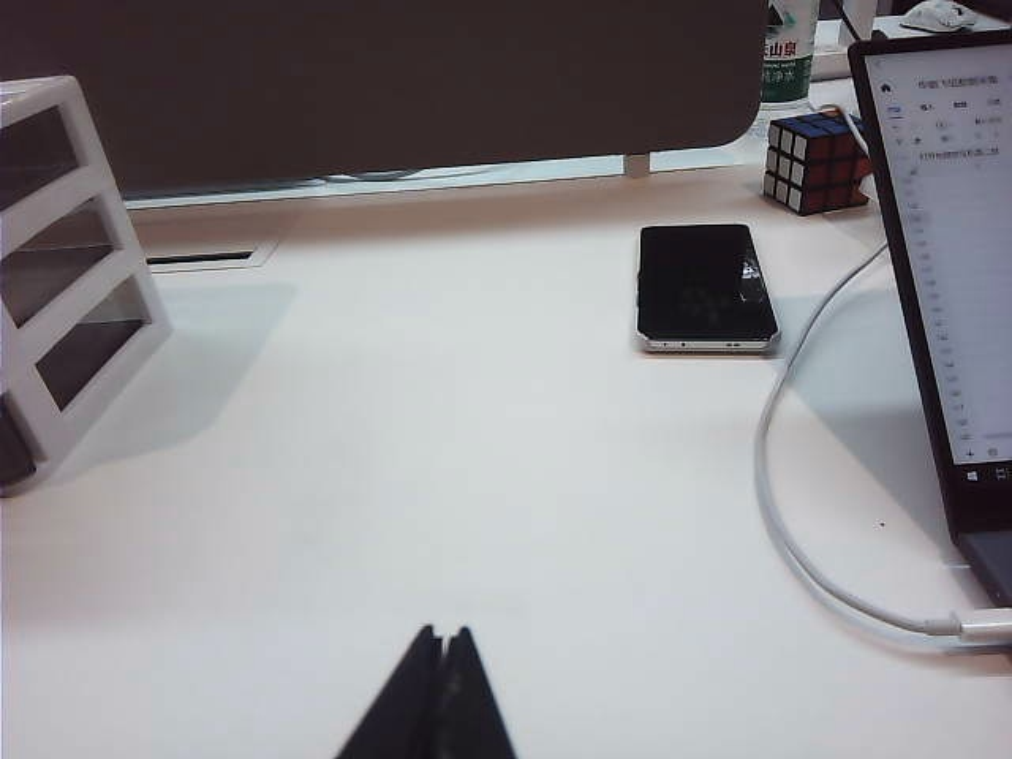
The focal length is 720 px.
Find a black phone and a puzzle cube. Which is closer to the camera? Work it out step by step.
Black phone: at (706, 286), depth ≈ 44.3 cm
Puzzle cube: at (816, 160), depth ≈ 52.1 cm
Depths: 44.3 < 52.1
Closer to the camera: black phone
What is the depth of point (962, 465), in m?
0.27
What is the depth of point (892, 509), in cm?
29.2
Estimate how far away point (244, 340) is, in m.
0.46
